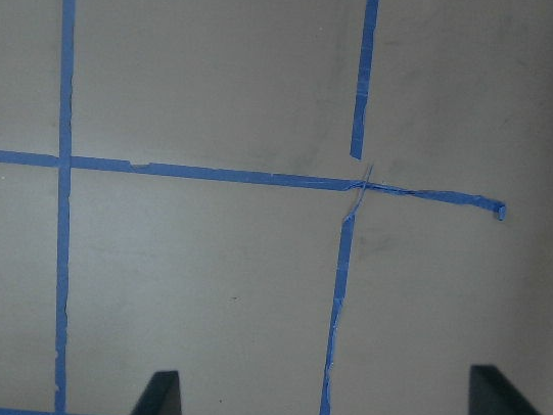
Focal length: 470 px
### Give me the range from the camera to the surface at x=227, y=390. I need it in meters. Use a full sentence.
The surface at x=227, y=390 lies at roughly 0.439 meters from the camera.

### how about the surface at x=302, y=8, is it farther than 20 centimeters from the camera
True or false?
true

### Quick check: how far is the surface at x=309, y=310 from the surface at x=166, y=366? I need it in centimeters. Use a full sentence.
The direct distance between the surface at x=309, y=310 and the surface at x=166, y=366 works out to 14.1 centimeters.

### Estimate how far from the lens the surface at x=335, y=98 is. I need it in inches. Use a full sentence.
The distance from the camera to the surface at x=335, y=98 is 15.5 inches.

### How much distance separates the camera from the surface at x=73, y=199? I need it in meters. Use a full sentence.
The surface at x=73, y=199 is at a depth of 0.409 meters.

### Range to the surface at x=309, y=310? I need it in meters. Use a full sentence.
Along the camera's viewing axis, the surface at x=309, y=310 is 0.425 meters out.

